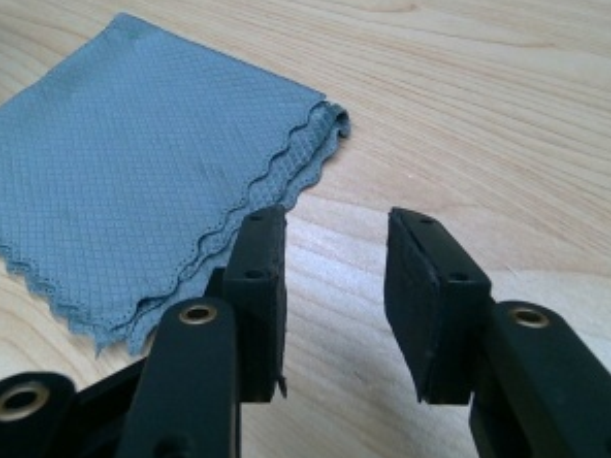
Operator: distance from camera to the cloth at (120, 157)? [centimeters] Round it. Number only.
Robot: 18
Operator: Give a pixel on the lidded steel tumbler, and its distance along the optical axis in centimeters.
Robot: Lidded steel tumbler not found
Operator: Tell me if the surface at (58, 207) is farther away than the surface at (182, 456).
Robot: Yep
